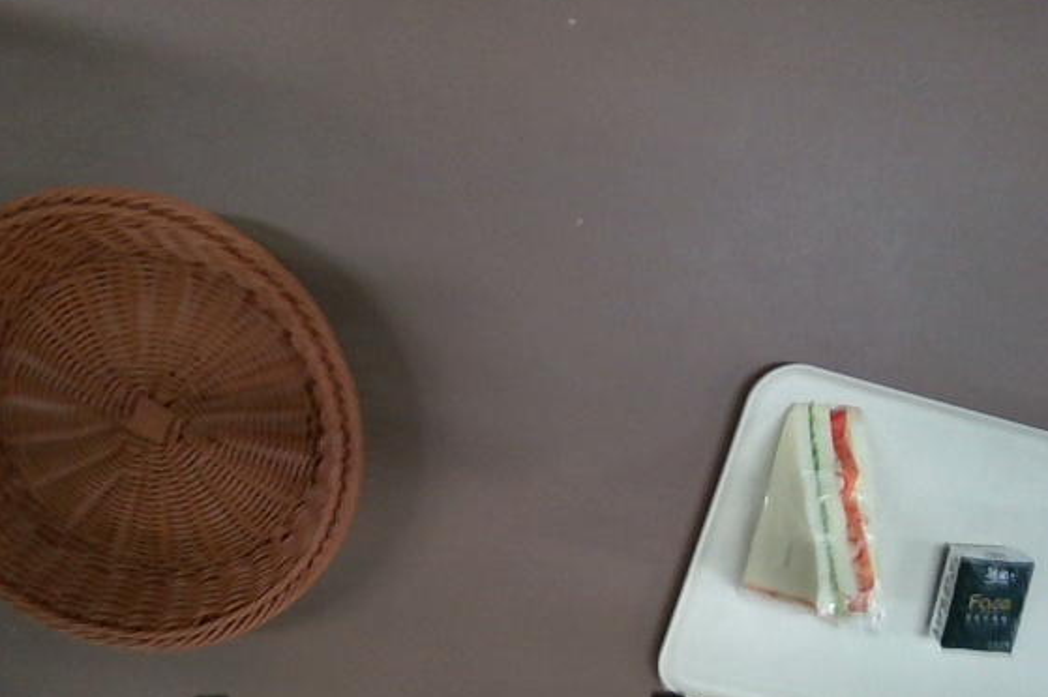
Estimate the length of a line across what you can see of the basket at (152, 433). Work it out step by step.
Actual span ~ 28.8 cm
Opposite edges: (149, 195), (149, 647)
Span in pixels = 647 - 195 = 452 px
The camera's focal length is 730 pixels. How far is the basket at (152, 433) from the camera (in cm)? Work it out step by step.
Depth = focal length * actual span / span in pixels = 730 * 28.8 / 452 = 46.5 cm
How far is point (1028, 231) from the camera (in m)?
0.484
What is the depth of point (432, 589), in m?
0.532
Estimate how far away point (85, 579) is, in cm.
49.3
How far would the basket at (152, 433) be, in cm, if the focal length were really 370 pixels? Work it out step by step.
Depth = focal length * actual span / span in pixels = 370 * 28.8 / 452 = 23.6 cm
